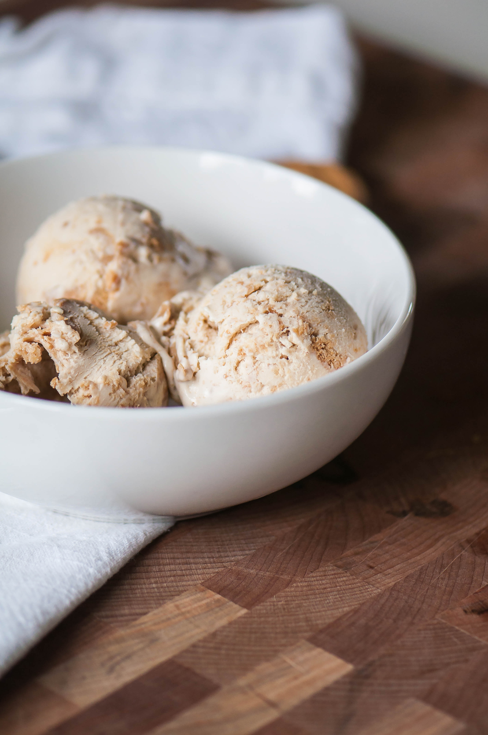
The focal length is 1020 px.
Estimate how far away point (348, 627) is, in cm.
24.5
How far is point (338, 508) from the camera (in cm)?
28.0
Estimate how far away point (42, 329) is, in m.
0.27
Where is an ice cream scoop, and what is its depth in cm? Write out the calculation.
Position in the image: (114, 259)
Opposite edges: (24, 255), (229, 265)
Size in the image = sqrt((229 - 24)^2 + (265 - 255)^2) = 205 px
Physical size: about 6.3 cm
Depth = focal length * physical size / size in the image = 1020 * 6.3 / 205 = 31.3 cm
